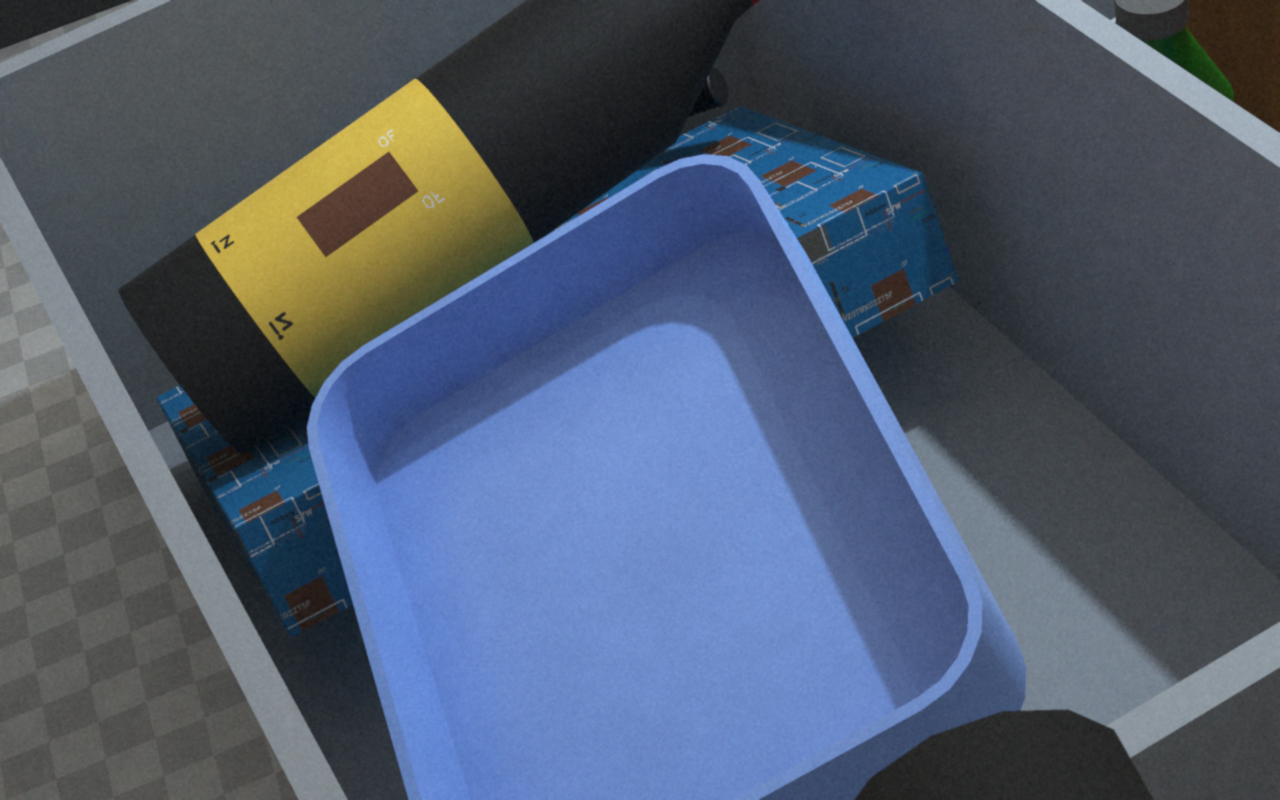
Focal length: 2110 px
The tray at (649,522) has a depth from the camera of 30.9 in.
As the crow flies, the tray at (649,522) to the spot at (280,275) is 7.8 in.
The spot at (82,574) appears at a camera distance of 40.4 in.
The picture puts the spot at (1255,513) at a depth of 33.9 in.
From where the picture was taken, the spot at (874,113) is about 40.2 in away.
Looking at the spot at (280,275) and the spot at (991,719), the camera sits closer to the spot at (991,719).
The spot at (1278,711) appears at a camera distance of 23.2 in.
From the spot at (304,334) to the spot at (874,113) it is 12.3 in.
